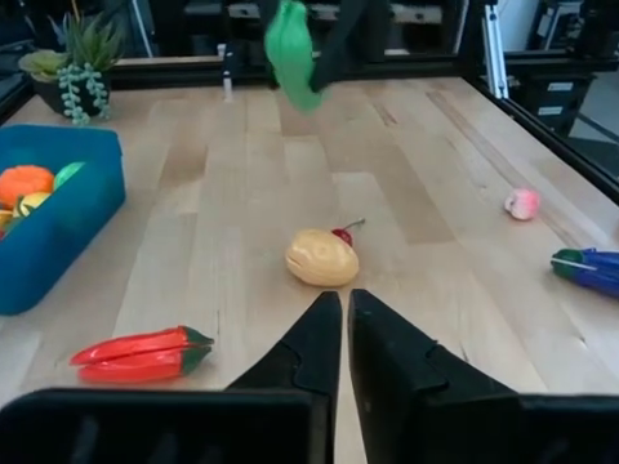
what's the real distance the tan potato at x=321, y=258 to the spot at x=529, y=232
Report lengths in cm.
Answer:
20.7
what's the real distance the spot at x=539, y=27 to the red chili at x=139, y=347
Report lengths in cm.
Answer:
375.8
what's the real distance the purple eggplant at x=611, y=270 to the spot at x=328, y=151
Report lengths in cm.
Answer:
31.0
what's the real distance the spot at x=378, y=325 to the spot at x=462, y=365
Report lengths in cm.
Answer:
1.9
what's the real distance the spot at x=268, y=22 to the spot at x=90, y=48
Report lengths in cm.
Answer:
36.8
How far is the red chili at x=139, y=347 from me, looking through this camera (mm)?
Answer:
247
